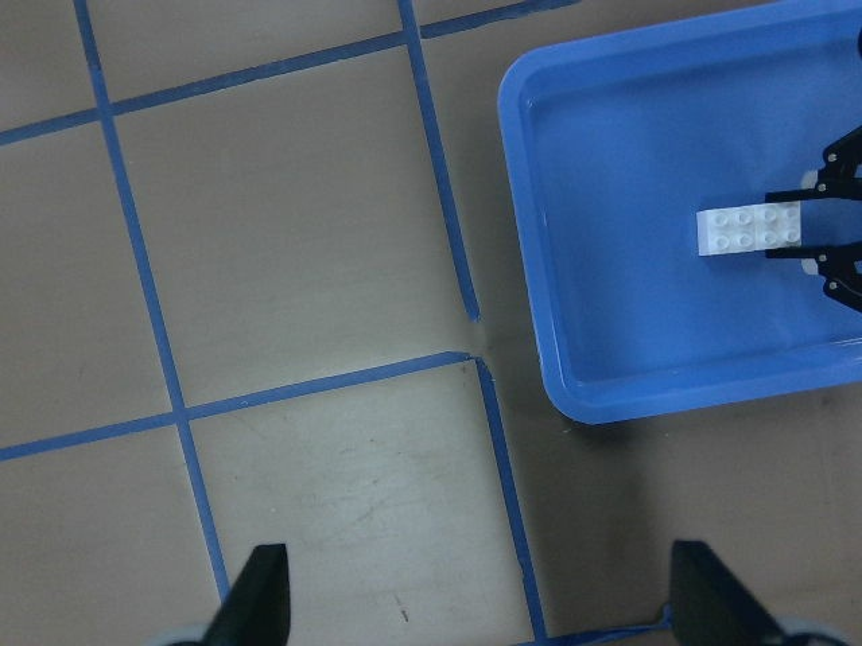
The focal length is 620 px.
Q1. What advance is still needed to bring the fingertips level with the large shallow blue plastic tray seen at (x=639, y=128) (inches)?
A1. Roughly 12.3 in.

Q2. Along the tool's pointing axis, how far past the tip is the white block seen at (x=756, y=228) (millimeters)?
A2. Still 289 mm.

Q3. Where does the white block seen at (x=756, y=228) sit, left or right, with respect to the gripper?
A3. Right, I think.

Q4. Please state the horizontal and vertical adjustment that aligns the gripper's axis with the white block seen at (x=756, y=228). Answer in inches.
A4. Aligning the claw with the white block seen at (x=756, y=228) in the gripper frame takes 8.4 in to the right and 3.8 in up.

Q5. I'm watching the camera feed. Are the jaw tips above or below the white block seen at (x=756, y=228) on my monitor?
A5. The jaw tips appear below the white block seen at (x=756, y=228) in the image.

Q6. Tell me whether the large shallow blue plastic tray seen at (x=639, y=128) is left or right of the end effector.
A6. Going by the photo, right.

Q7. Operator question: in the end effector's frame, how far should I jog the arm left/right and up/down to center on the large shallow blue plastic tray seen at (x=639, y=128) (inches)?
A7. It's 5.4 in to the right and 6.7 in up.

